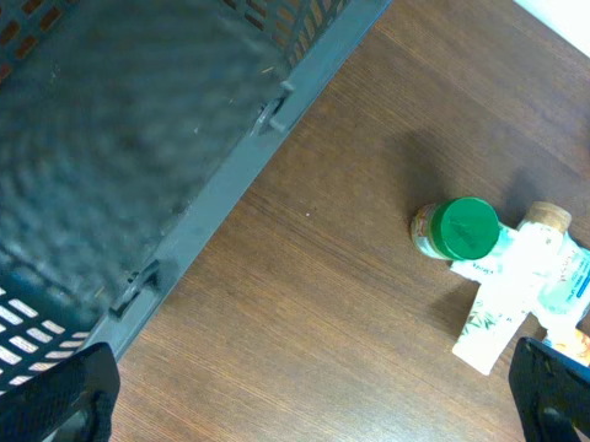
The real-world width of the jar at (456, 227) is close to 6 cm.
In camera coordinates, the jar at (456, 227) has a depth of 41 cm.
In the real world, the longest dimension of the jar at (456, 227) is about 10 cm.
